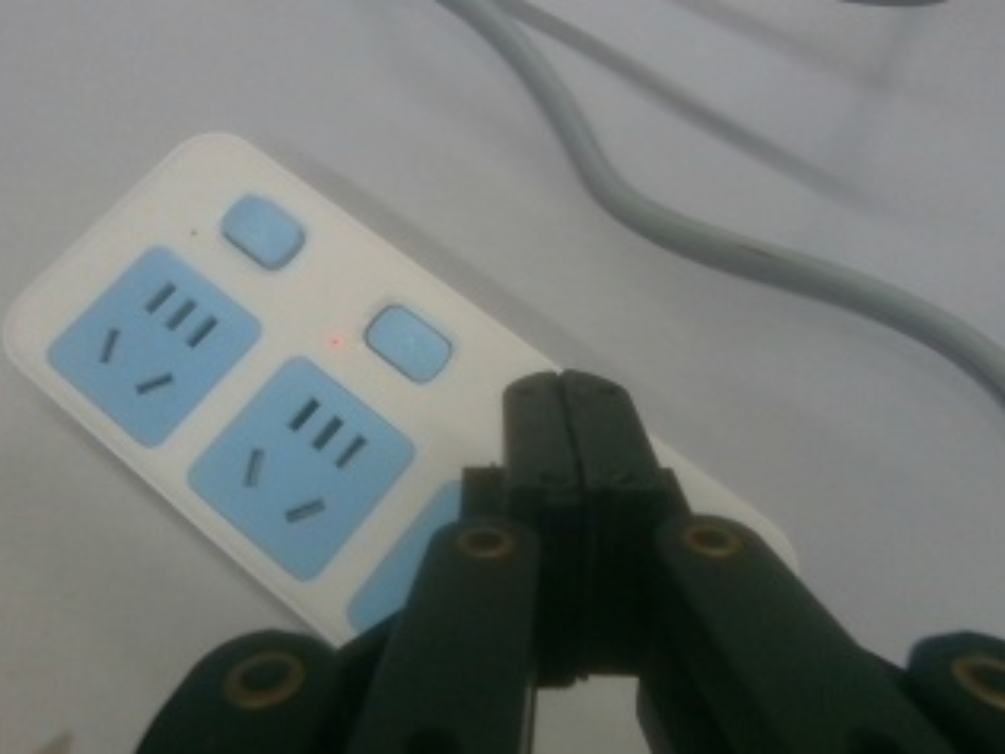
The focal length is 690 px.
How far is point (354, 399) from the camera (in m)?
0.142
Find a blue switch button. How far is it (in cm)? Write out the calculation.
Pixel: (408, 342)
Opposite edges: (375, 316), (440, 367)
Apparent span = √((440 - 375)² + (367 - 316)²) = 83 px
True span ≈ 1.8 cm
Distance from the camera = focal length × true span / apparent span = 690 × 1.8 / 83 = 15.0 cm
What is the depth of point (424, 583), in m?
0.066
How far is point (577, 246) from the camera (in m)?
0.185
